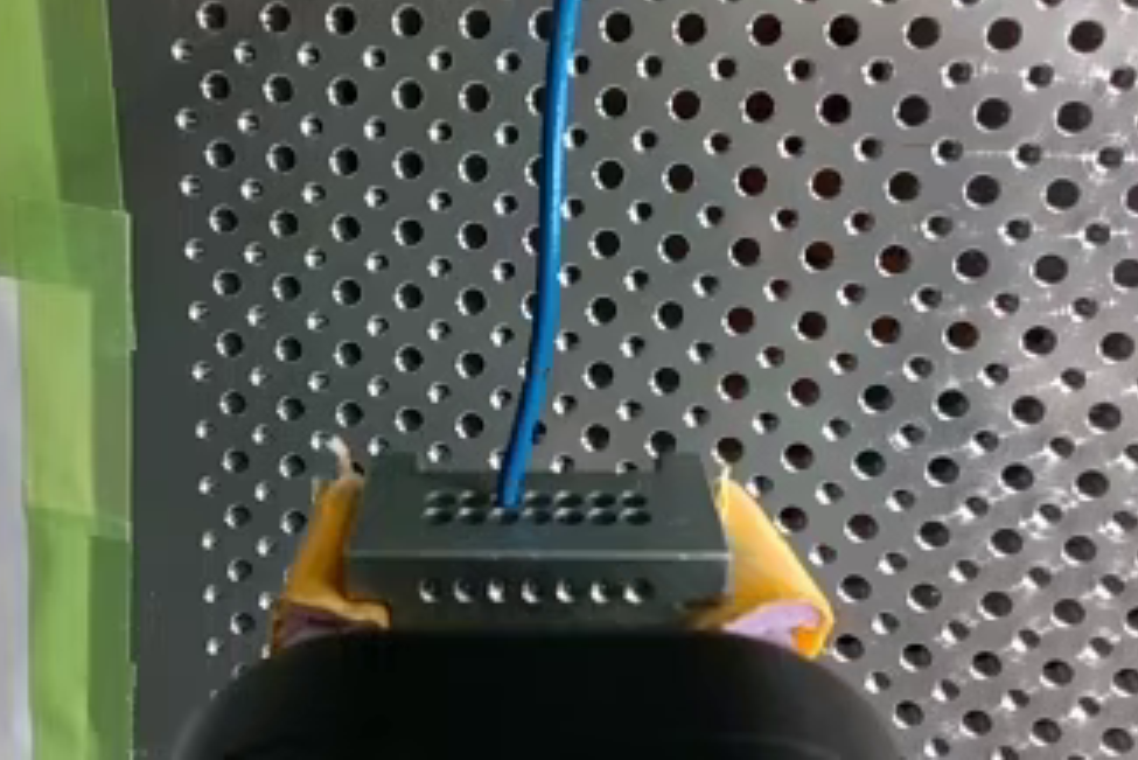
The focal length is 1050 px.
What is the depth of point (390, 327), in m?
0.328
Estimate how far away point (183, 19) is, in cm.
31.5
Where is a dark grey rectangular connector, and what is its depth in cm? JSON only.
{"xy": [607, 555], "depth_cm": 11.0}
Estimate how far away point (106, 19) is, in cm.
32.0
